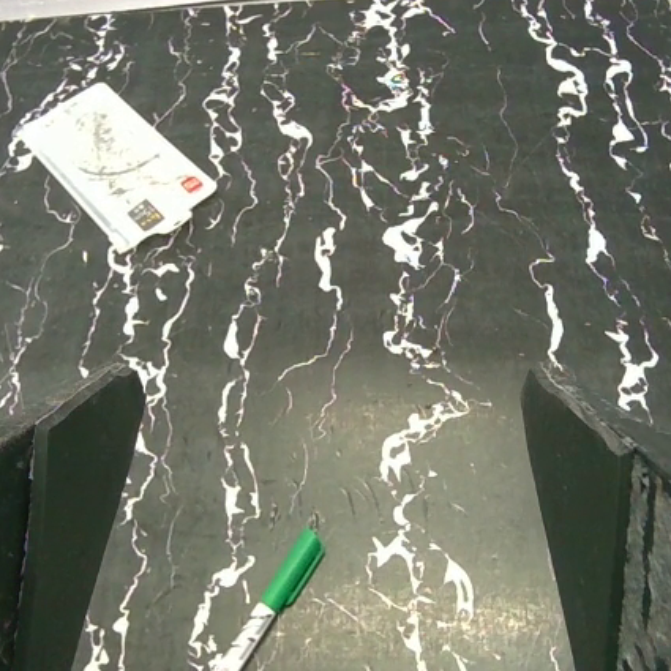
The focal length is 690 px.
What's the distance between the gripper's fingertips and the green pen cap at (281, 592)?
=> The green pen cap at (281, 592) is 22.5 centimetres away.
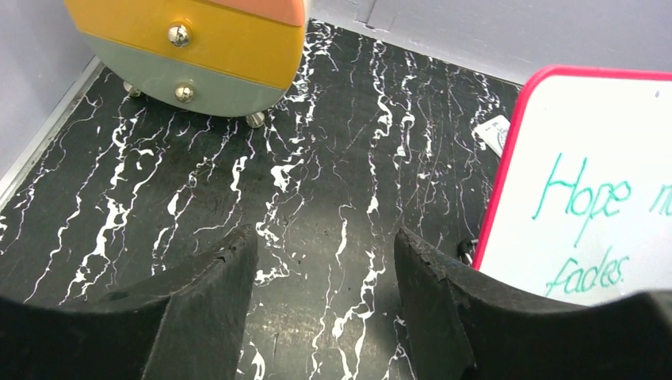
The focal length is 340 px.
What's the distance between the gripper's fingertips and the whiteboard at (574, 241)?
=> The whiteboard at (574, 241) is 28.0 centimetres away.
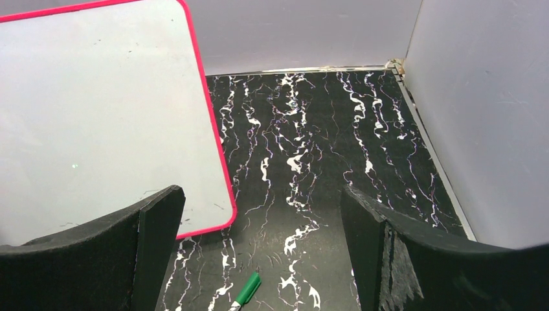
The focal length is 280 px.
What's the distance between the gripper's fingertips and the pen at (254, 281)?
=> The pen at (254, 281) is 24.7 centimetres away.
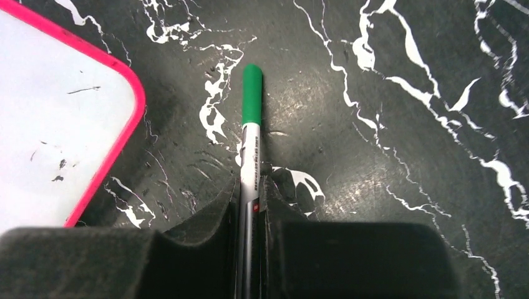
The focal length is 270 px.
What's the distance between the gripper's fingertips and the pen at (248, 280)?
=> The pen at (248, 280) is 5.6 centimetres away.
